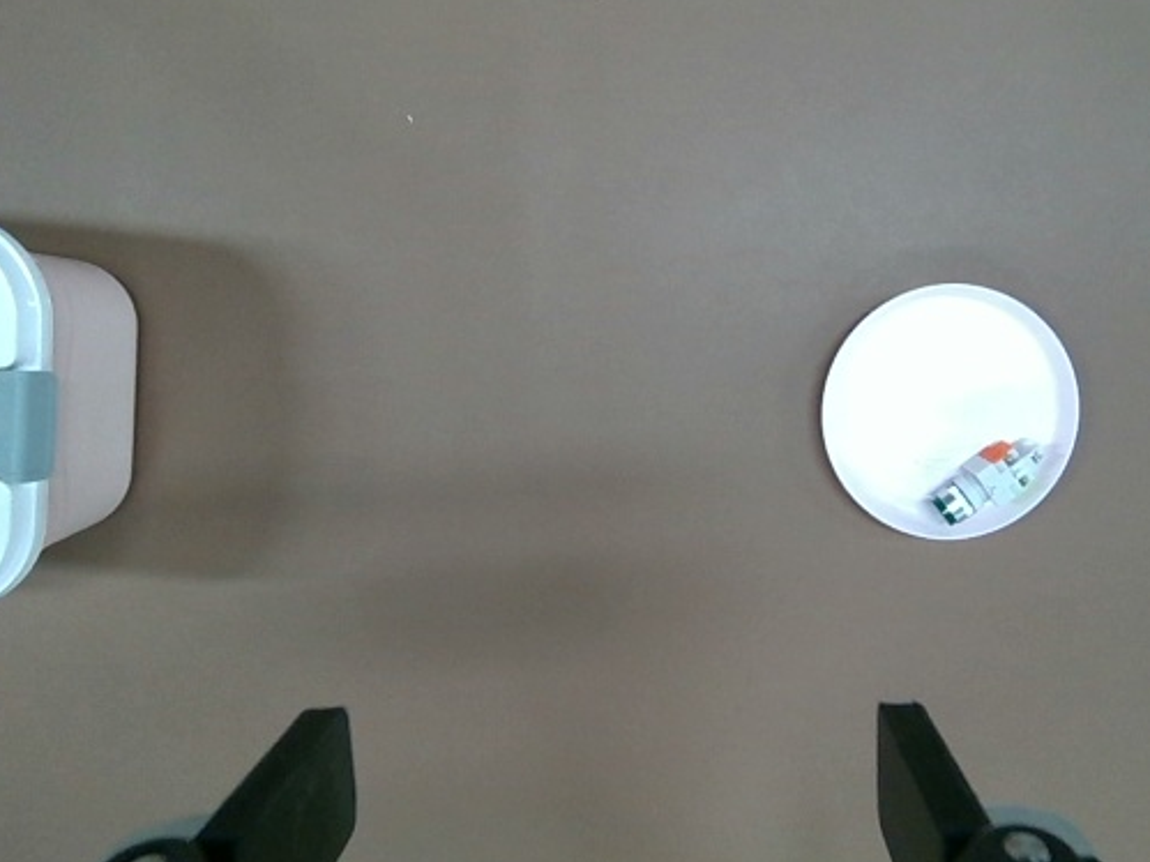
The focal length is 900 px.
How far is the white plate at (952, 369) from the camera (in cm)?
64.8
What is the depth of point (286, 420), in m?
0.666
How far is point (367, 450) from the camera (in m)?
0.667
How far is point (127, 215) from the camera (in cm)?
65.4
